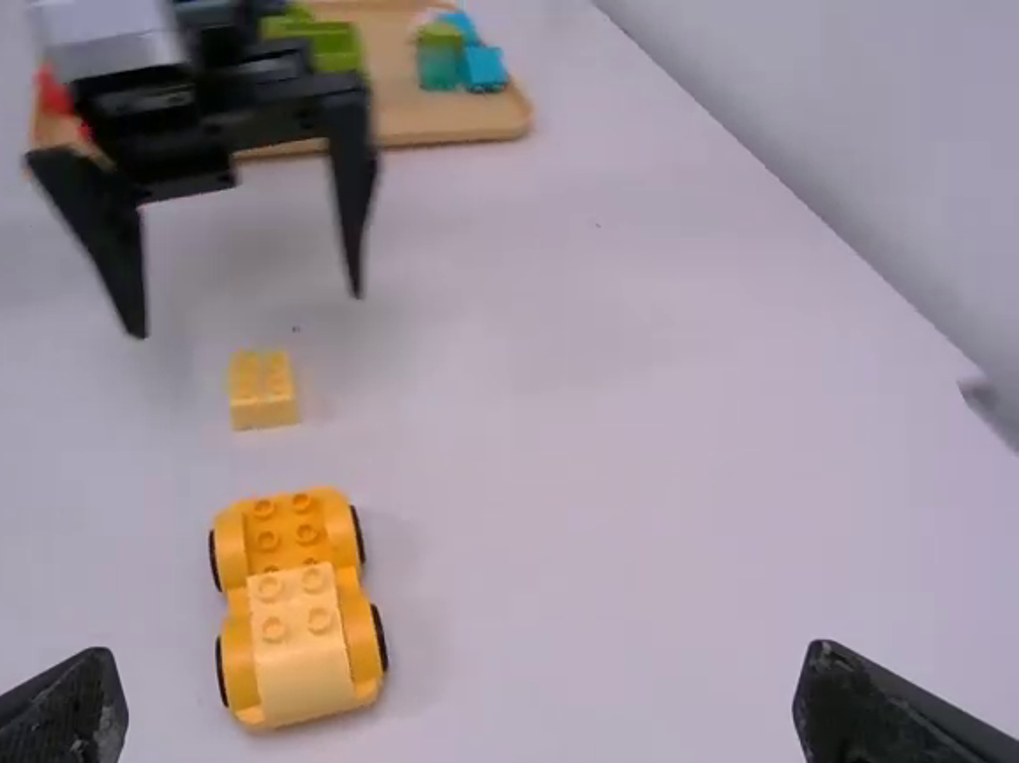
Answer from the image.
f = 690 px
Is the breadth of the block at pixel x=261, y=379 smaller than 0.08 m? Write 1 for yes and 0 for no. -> 1
